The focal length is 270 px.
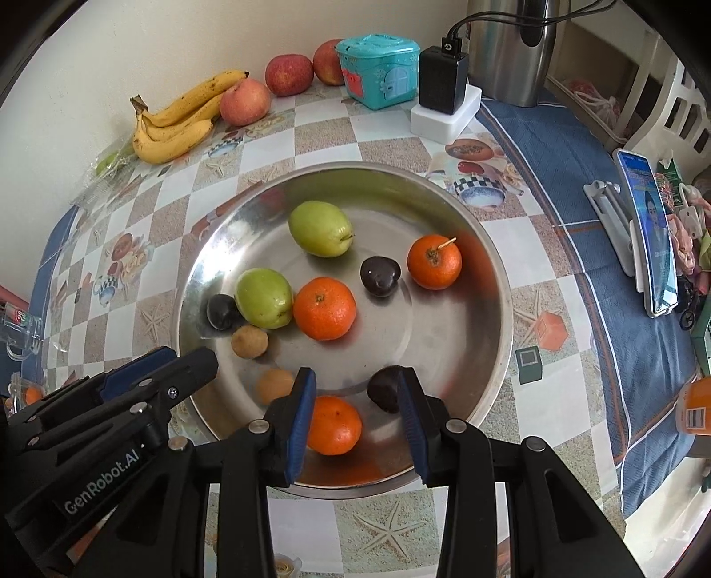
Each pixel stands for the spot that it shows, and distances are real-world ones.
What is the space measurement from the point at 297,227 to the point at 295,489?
17.2cm

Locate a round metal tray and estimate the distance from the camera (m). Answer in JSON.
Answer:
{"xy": [445, 334], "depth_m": 0.175}

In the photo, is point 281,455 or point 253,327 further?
point 253,327

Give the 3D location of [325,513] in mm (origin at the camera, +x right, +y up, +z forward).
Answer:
(-19, -142, 146)

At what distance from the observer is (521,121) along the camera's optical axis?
24.0 cm

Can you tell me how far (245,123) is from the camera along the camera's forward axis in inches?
11.37

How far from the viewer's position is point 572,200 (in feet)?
0.641

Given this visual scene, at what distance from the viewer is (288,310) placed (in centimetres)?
17.5

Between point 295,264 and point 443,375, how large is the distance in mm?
138

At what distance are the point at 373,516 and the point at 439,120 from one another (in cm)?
33.7

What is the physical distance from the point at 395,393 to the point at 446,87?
0.853 ft

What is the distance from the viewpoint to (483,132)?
9.30 inches

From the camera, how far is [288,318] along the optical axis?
178mm

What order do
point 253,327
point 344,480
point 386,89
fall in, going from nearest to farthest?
point 344,480 → point 253,327 → point 386,89

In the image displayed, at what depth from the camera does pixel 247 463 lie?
0.061 metres

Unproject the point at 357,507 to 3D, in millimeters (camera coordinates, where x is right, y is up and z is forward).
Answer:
(2, -135, 145)

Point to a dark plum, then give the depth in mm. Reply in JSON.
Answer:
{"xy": [385, 394], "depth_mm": 150}

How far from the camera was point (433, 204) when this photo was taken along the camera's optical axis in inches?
7.18

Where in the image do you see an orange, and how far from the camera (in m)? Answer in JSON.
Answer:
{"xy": [333, 425], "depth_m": 0.142}

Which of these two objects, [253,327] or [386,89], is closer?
[253,327]
